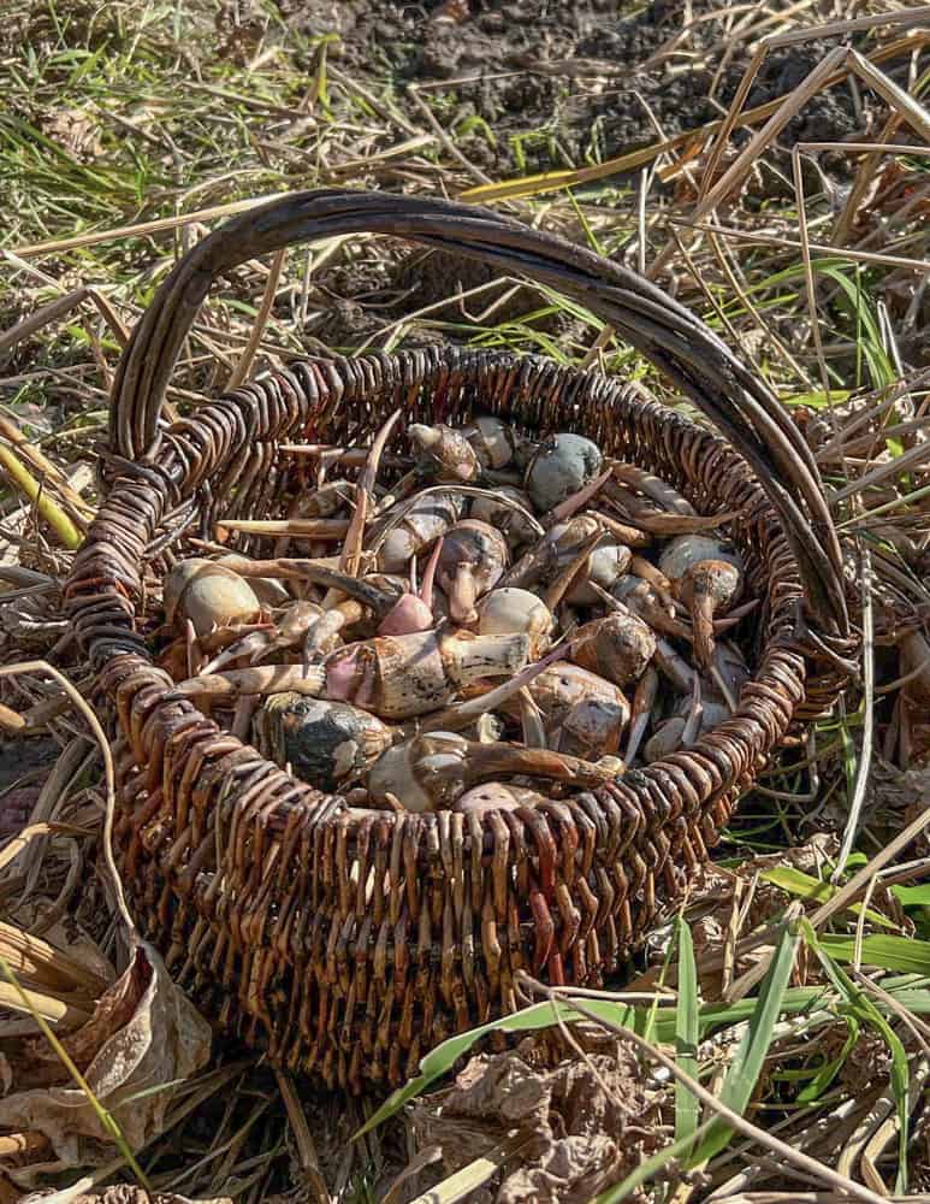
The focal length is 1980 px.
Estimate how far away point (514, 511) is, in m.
0.990
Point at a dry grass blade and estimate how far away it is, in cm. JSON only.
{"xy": [142, 226], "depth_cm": 97.2}
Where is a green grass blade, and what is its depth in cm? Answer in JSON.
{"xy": [888, 1036], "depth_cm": 78.5}
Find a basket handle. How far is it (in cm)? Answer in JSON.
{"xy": [531, 261], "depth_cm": 78.3}
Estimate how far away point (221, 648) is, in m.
0.889
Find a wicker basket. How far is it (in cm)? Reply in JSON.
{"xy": [409, 883], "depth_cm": 74.9}
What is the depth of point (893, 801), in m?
0.944
